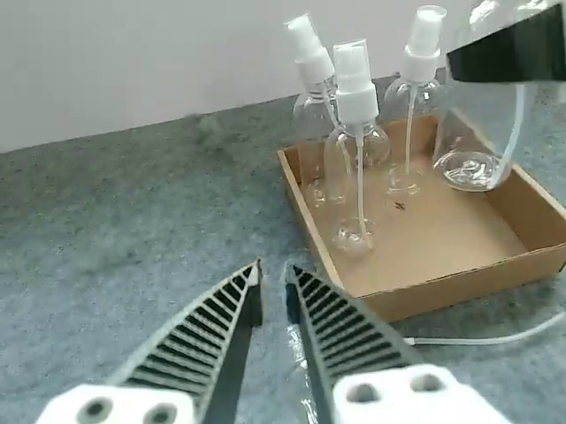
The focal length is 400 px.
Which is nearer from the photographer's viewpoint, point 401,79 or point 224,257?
point 401,79

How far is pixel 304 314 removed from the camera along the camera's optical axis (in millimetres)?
103

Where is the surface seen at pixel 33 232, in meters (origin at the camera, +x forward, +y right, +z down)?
(0.350, -0.218, 0.018)

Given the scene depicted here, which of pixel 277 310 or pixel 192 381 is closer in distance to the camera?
pixel 192 381

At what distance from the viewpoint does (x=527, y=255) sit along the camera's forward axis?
0.23 m

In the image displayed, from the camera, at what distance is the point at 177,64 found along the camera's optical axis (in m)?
0.42

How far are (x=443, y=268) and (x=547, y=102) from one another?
0.25m

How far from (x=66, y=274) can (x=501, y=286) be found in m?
0.31

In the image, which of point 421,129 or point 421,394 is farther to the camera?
point 421,129

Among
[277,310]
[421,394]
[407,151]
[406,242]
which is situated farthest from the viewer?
[407,151]

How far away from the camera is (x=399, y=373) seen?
0.08 m

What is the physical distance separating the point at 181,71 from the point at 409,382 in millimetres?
416

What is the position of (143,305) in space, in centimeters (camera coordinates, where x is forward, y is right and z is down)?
(28.3, -9.8, 6.6)

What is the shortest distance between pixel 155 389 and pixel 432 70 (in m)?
0.25

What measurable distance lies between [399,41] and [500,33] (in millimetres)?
328

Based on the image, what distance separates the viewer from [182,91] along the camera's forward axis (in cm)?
44.1

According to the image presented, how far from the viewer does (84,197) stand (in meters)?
0.38

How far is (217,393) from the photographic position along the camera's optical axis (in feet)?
0.28

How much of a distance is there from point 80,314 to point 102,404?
9.48 inches

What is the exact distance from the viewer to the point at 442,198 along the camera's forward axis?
32.3 cm

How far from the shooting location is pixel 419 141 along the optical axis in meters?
0.35

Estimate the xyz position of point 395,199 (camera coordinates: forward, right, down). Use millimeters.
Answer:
(328, 93, -11)

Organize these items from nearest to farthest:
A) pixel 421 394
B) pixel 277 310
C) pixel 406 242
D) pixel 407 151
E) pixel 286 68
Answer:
pixel 421 394, pixel 277 310, pixel 406 242, pixel 407 151, pixel 286 68
